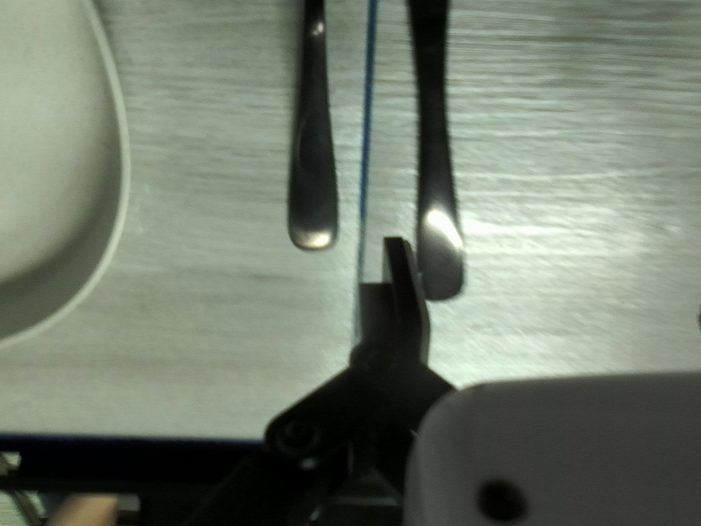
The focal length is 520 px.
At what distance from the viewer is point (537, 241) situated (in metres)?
0.22

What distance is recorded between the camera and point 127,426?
299 mm

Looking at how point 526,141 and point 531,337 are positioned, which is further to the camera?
point 531,337

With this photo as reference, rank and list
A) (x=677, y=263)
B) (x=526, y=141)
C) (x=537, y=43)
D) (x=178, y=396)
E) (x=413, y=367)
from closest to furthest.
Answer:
(x=413, y=367) < (x=537, y=43) < (x=526, y=141) < (x=677, y=263) < (x=178, y=396)

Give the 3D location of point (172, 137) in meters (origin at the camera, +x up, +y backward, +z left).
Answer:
(0.046, -0.192, 0.065)

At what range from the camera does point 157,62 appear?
17.5 centimetres

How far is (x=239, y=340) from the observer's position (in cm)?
25.6

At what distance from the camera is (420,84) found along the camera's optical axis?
0.587 ft

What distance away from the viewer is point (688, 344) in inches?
9.97

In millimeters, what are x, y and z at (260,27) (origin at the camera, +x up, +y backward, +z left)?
(75, -168, 29)

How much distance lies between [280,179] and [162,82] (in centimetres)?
5.3

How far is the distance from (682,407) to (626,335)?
0.627ft

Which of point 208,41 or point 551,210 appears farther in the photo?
point 551,210

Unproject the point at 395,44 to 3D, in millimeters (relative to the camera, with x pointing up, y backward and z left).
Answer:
(71, -171, -15)

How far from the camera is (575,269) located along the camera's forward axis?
22.7cm

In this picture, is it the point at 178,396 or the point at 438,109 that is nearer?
the point at 438,109

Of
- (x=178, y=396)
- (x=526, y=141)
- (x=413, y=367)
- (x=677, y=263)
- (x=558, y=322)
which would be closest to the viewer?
(x=413, y=367)

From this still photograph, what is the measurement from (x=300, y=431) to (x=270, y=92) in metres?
0.12

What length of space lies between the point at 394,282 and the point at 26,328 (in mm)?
176

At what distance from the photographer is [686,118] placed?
185 mm

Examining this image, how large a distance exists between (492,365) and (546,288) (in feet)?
0.17

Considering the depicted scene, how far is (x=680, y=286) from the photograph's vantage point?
0.761 ft
